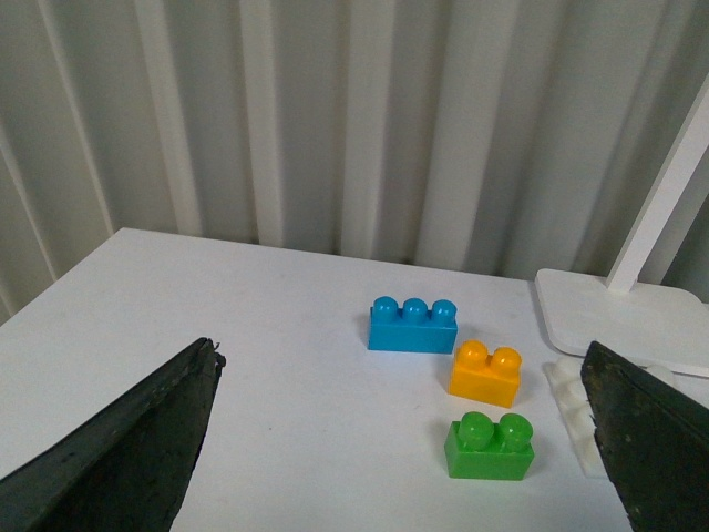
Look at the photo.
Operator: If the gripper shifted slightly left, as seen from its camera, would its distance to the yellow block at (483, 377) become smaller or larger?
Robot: larger
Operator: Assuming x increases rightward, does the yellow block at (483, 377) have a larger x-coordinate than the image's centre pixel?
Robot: yes
